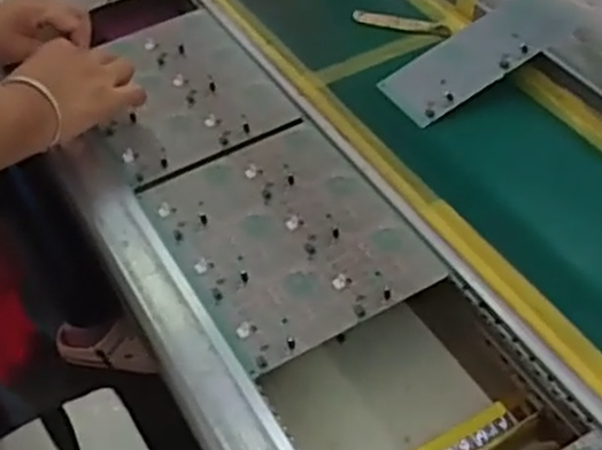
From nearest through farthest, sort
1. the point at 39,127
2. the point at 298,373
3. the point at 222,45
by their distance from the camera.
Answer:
the point at 39,127 → the point at 298,373 → the point at 222,45

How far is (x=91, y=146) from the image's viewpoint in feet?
2.396

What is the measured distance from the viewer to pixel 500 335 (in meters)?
0.597

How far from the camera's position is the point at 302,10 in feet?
3.845

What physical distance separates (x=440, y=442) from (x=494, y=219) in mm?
192

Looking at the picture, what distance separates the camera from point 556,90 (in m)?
0.737

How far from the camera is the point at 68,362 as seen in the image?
1458mm

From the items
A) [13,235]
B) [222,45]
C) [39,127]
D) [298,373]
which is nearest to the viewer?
[39,127]

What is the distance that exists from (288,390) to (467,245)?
0.636ft

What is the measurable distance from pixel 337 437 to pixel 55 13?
47.5cm

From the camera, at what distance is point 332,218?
67.1 centimetres

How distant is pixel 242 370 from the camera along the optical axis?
571 millimetres

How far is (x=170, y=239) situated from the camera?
658 millimetres

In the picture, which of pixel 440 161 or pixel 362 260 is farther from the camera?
pixel 440 161

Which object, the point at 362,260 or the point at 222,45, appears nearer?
the point at 362,260

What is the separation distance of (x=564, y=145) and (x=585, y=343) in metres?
0.235

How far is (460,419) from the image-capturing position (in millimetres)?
646

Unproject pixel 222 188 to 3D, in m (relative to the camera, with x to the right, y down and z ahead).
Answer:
(-0.068, -0.031, 0.700)

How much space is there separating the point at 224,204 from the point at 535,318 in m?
0.270

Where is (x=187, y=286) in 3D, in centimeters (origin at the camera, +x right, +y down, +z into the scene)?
(-8.7, 4.8, 61.9)

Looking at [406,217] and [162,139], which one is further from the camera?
[162,139]

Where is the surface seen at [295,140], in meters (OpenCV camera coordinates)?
(-0.005, -0.076, 0.730)

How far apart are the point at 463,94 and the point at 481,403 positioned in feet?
0.892
